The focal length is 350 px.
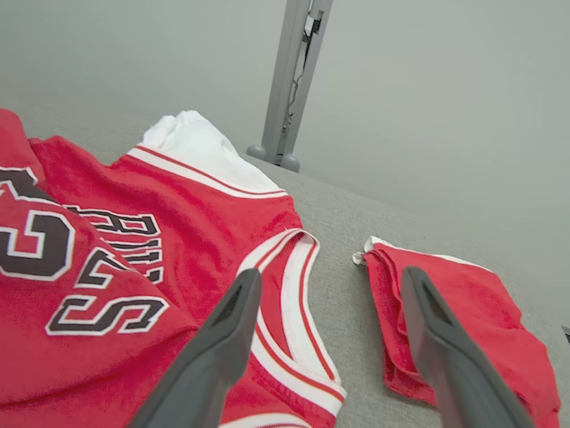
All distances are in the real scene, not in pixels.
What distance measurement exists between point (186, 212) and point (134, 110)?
21.90 inches

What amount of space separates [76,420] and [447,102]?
62.4 centimetres

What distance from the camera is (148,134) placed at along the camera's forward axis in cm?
34.5

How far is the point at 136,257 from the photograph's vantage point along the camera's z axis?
24.9 cm

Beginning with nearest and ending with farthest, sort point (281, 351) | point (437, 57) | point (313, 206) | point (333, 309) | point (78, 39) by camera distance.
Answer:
1. point (281, 351)
2. point (333, 309)
3. point (313, 206)
4. point (437, 57)
5. point (78, 39)

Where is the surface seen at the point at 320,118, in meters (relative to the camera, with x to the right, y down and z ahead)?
(0.067, -0.182, 0.664)

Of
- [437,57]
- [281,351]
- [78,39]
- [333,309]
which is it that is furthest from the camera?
[78,39]

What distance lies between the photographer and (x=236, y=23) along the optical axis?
60.3 centimetres

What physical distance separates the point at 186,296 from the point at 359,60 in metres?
0.507

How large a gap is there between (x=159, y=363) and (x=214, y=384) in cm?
13.5

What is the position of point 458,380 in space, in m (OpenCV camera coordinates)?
(0.034, 0.033, 0.065)

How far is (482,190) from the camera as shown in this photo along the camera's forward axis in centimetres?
63.7

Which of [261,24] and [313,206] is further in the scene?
[261,24]

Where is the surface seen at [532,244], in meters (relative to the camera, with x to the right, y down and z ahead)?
(0.514, 0.063, 0.666)

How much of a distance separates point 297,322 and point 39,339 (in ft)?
0.476

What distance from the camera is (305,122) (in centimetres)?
67.7

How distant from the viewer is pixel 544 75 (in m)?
0.503

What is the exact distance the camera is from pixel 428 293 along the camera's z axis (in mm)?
87

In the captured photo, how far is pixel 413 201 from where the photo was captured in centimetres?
69.7

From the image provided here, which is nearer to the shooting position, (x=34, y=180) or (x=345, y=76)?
(x=34, y=180)

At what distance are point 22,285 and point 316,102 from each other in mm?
546

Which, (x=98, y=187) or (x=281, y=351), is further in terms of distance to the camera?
(x=98, y=187)

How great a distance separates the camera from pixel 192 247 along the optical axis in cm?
27.4
